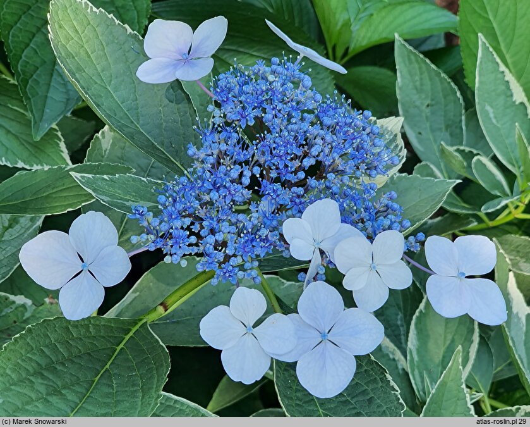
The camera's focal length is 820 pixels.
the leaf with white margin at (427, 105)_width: 1 inch
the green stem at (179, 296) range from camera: 11 inches
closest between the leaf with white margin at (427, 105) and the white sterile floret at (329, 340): the white sterile floret
